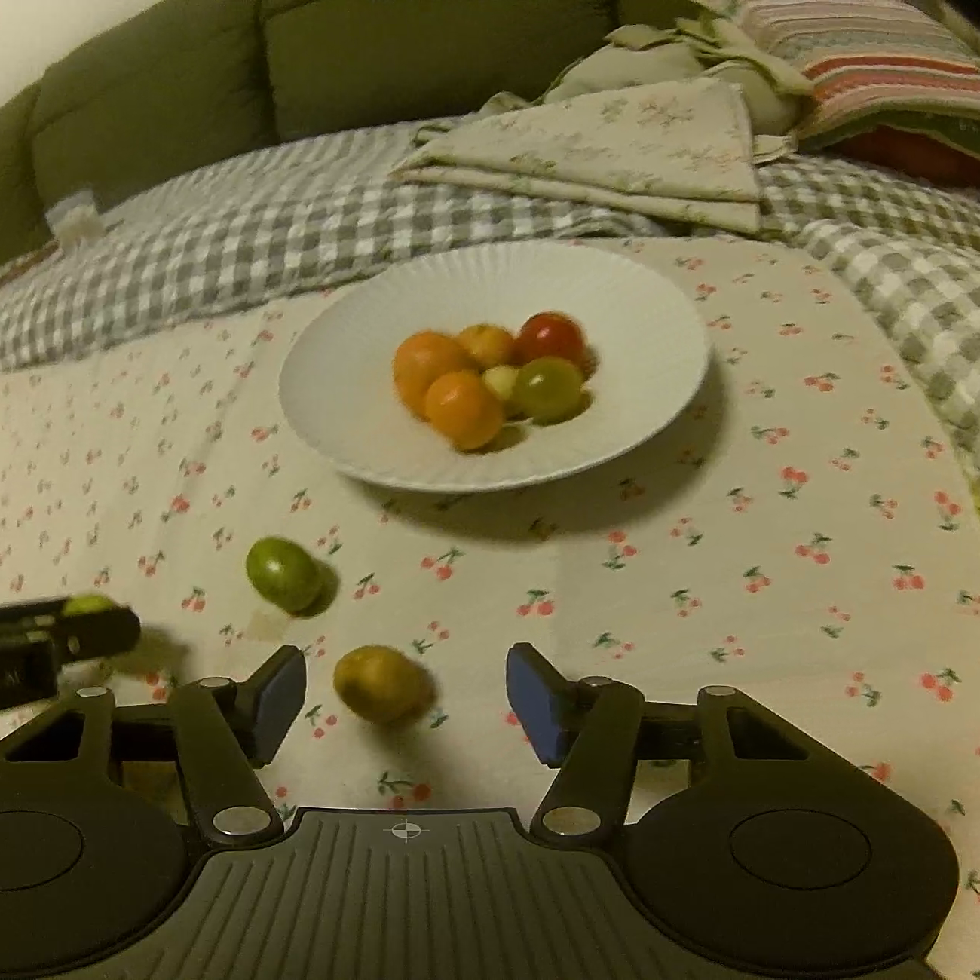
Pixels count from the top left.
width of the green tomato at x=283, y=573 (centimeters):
3.4
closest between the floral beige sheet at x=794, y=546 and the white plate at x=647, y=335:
floral beige sheet
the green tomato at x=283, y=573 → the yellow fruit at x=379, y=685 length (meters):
0.067
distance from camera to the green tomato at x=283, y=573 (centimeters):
21.9
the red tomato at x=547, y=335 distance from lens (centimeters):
25.3
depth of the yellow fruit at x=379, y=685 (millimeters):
177
